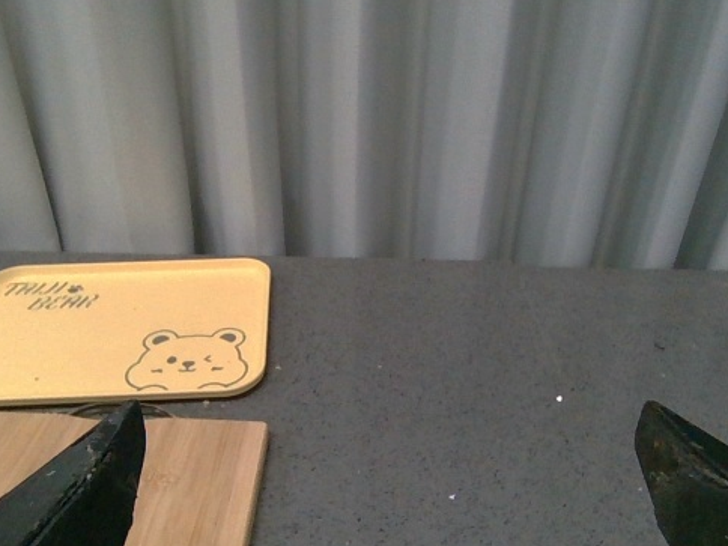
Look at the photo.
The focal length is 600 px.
> please estimate depth for the tray @ <87, 328>
Give it in cm.
56.7 cm.
> Does the board @ <178, 516> appear closer to the camera than the spot at pixel <483, 53> in this picture? Yes or no?
Yes.
> For this photo, is the spot at pixel <421, 280> or the spot at pixel <300, 351> closer to the camera?
The spot at pixel <300, 351>.
> Tell me the distance from the viewpoint to the spot at pixel <369, 483>. Give it in cm.
41.4 cm.
> please estimate depth for the spot at pixel <426, 330>
Give it in cm.
58.1 cm.
> Give me the depth of the spot at pixel <26, 103>. Give it in cm.
63.4 cm.
